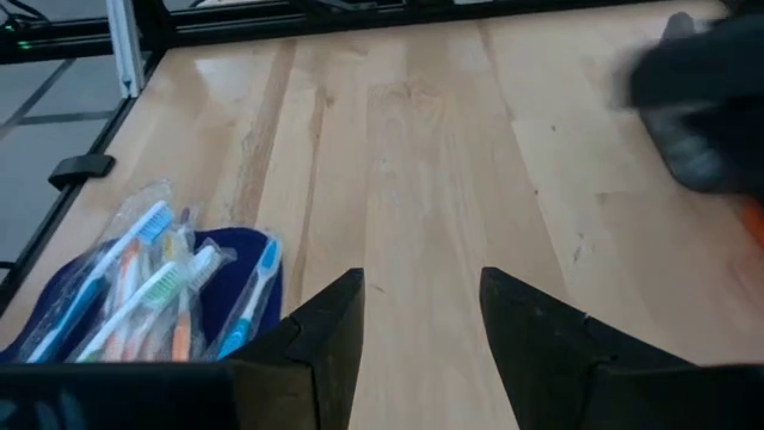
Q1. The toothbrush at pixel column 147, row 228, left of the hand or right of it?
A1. left

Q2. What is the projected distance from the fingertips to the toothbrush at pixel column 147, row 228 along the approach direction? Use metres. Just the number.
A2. 0.148

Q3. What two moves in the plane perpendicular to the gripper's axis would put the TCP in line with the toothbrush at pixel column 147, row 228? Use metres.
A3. 0.173 left and 0.045 down

